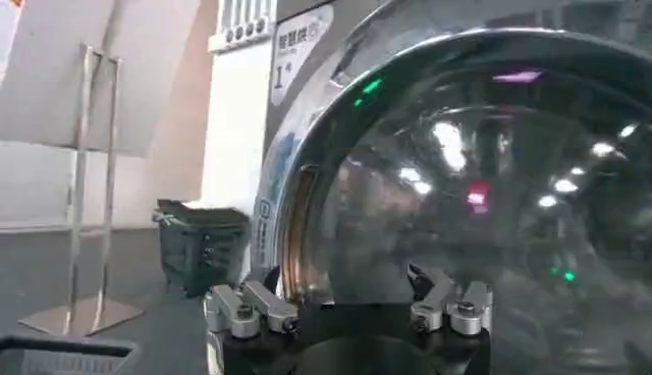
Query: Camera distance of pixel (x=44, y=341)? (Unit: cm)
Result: 72.3 centimeters
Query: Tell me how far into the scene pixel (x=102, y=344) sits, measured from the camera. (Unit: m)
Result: 0.730 meters
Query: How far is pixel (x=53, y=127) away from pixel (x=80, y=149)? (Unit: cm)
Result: 10.3 centimeters
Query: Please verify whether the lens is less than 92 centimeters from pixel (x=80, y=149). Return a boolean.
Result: false
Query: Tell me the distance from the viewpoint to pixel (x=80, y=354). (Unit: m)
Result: 0.723 meters
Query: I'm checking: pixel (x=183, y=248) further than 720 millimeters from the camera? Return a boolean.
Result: true
